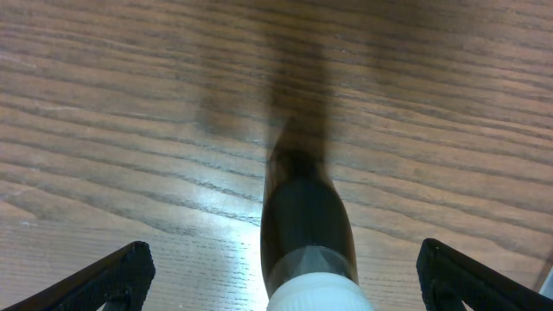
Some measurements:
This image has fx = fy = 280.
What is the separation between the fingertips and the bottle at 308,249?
The fingertips are 17 mm from the bottle at 308,249.
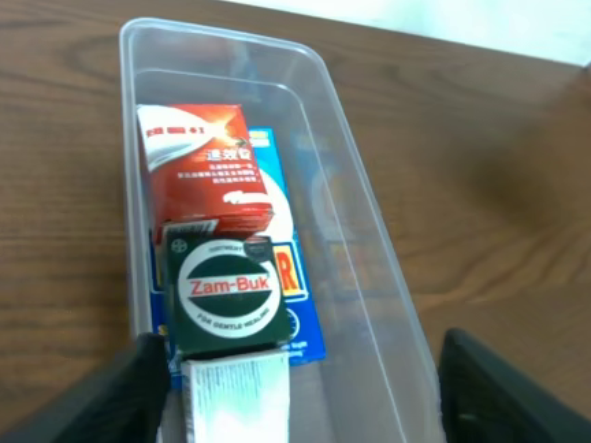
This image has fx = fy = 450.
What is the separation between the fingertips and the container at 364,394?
The fingertips are 174 mm from the container at 364,394.
